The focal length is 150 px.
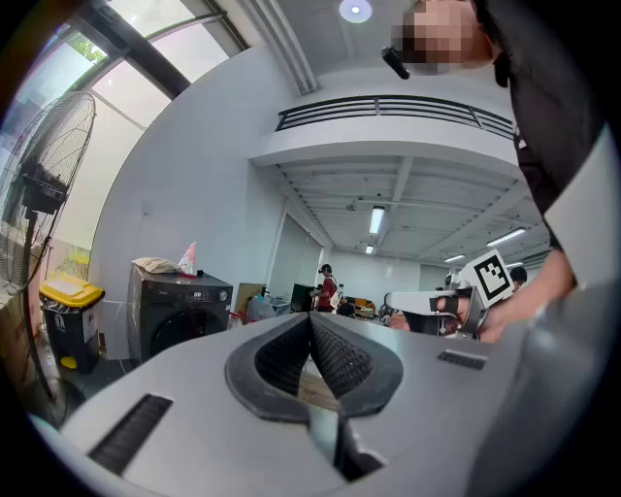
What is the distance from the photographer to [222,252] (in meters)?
1.64

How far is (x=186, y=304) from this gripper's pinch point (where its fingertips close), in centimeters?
88.8

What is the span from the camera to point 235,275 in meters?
1.86

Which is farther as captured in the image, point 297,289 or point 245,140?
point 297,289

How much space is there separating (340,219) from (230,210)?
2.80m

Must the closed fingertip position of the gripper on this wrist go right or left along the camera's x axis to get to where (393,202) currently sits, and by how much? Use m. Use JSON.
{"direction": "right", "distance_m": 1.347}

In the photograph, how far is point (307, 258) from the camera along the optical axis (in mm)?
4430

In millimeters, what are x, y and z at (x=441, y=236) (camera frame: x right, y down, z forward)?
(3594, -212, 3168)

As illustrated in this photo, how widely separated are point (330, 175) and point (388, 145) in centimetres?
111.2

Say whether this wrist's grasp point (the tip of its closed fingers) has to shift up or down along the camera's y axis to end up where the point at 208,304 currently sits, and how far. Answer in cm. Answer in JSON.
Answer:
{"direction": "down", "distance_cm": 31.5}

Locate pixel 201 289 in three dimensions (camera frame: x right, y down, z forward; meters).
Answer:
(-0.620, 0.264, 0.716)

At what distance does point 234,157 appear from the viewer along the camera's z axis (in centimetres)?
155.1

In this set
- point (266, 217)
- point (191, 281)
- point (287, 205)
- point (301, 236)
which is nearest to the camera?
point (191, 281)

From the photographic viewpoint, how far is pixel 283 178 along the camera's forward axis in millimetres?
2403

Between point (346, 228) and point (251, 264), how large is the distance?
3.05 metres

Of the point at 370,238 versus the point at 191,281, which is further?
the point at 370,238

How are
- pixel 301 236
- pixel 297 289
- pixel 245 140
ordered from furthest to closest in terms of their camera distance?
pixel 301 236 → pixel 297 289 → pixel 245 140

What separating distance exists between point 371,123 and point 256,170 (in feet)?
5.28

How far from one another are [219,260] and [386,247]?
5.22m

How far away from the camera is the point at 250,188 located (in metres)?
1.92

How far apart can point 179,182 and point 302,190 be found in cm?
210.5

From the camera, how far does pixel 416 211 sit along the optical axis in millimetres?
2506

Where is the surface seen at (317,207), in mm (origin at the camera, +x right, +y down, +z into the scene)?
(217, -872, 3373)

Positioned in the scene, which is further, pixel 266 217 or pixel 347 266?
pixel 347 266

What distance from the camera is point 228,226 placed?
1.67m

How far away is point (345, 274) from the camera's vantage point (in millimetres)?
5611

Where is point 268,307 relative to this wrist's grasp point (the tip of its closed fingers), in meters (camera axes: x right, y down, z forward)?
(-0.566, 0.823, 1.786)
